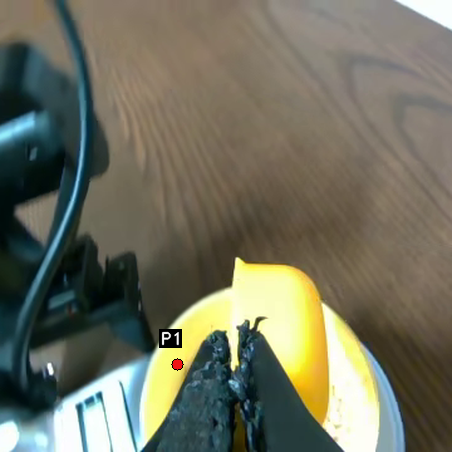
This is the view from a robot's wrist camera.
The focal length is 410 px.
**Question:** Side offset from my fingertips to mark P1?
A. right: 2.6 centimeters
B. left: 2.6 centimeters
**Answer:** B

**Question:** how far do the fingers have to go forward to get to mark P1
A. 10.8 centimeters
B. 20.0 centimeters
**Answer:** A

